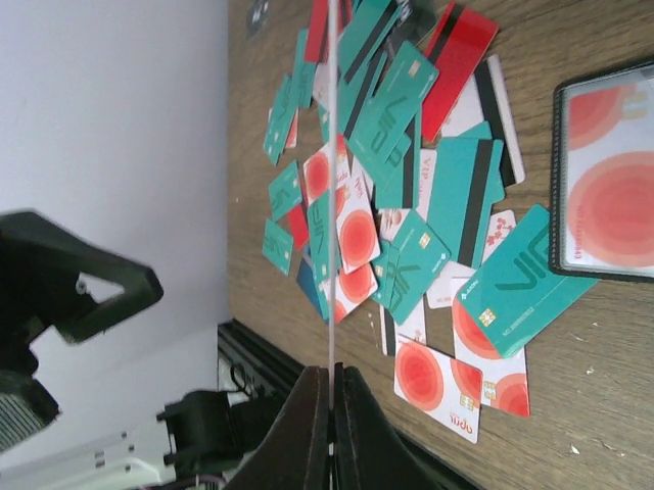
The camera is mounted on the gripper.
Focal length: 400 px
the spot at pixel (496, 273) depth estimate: 26 centimetres
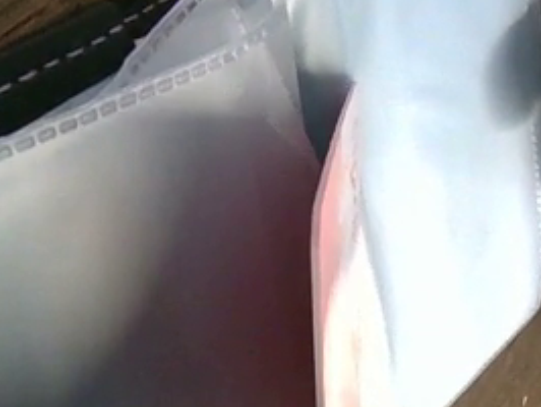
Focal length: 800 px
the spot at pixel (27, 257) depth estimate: 8 centimetres
